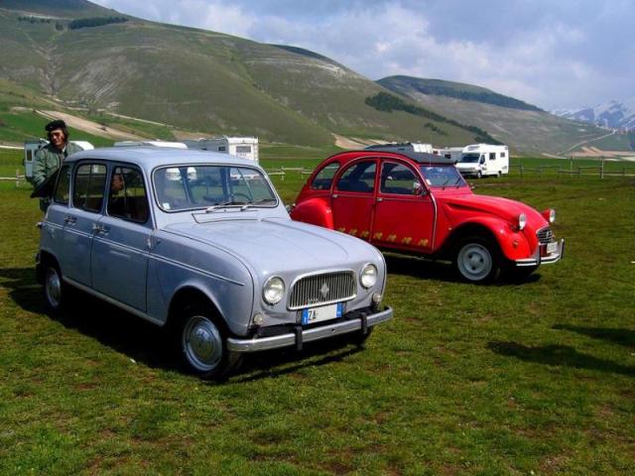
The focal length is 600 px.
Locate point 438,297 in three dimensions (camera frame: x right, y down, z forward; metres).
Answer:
(1.74, 0.85, 8.66)

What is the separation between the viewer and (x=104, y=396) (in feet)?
16.5

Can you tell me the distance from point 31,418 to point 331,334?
8.10 feet

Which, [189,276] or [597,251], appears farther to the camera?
[597,251]

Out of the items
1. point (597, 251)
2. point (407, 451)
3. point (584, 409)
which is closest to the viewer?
point (407, 451)

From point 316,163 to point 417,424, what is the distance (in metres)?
76.0

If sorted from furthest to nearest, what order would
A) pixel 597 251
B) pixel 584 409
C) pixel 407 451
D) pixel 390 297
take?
pixel 597 251 > pixel 390 297 > pixel 584 409 > pixel 407 451

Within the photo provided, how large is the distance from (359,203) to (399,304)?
92.5 inches

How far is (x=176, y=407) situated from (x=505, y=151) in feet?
161

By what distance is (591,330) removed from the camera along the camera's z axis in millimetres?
6977

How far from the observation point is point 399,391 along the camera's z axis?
5.17 m

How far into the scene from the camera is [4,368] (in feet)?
18.5

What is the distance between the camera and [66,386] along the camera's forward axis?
5246 mm

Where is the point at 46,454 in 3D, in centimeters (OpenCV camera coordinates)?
(-181, 144, 400)

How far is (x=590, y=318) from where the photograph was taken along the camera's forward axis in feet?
24.5

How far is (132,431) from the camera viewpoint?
437 centimetres

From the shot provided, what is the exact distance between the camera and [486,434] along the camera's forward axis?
4375mm

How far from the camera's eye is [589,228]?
15945 mm

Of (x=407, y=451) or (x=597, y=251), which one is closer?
(x=407, y=451)

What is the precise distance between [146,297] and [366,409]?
7.69ft

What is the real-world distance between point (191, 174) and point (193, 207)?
1.36 feet

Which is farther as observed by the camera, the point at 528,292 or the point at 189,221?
the point at 528,292

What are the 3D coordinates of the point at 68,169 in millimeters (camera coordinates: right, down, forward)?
(-3026, -839, 7301)
